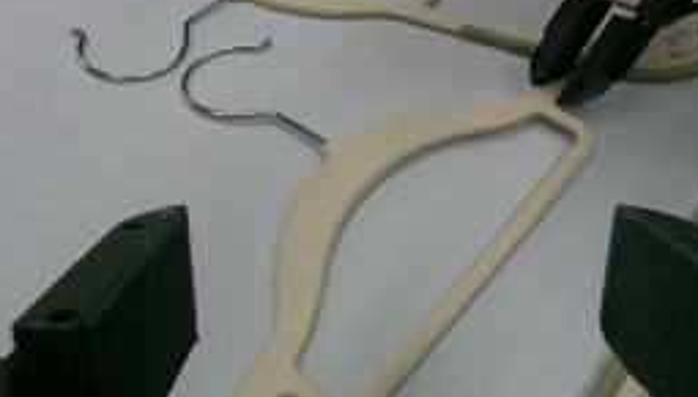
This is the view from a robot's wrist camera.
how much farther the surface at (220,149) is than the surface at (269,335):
0.05 m
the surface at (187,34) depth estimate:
0.27 m
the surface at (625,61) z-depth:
0.23 m
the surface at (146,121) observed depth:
0.23 m
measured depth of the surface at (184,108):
0.24 m
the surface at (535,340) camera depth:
0.18 m
